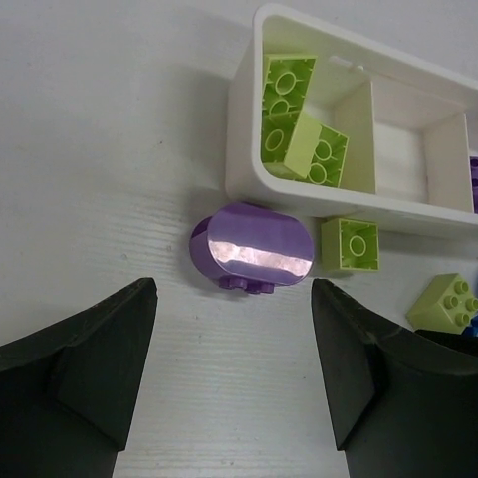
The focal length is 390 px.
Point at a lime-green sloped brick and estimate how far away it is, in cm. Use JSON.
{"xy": [286, 72], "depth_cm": 21.0}
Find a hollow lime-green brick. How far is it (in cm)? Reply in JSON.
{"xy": [447, 306], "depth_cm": 27.3}
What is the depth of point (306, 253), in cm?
21.5
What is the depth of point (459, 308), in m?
0.28
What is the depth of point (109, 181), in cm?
20.7
